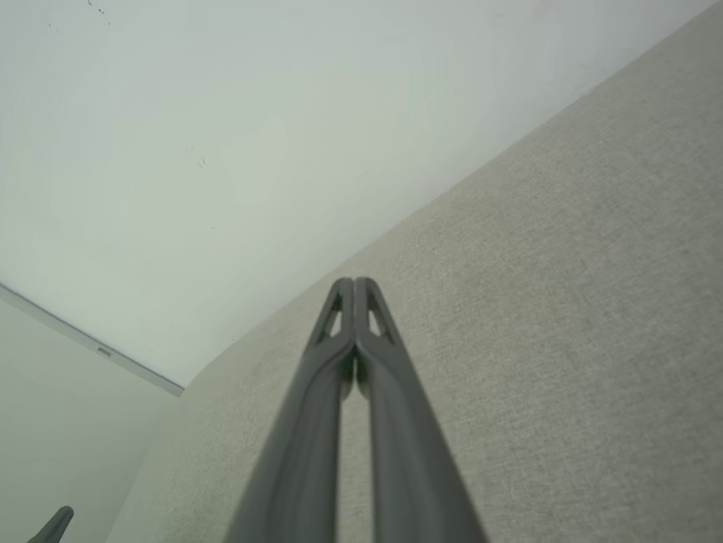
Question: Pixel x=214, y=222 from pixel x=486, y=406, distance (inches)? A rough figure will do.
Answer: Measured in 3D, the distance from pixel x=214, y=222 to pixel x=486, y=406 is 25 in.

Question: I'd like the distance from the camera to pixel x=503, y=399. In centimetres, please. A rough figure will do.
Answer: The range from the camera to pixel x=503, y=399 is 22 cm.

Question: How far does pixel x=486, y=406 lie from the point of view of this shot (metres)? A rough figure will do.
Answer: Along the camera's viewing axis, pixel x=486, y=406 is 0.22 m out.

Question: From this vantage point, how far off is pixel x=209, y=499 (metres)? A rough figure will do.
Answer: Looking through the camera, pixel x=209, y=499 is about 0.37 m away.

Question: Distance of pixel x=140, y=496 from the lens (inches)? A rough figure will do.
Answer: The range from the camera to pixel x=140, y=496 is 21 in.

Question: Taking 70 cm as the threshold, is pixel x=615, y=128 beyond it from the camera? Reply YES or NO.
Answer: NO

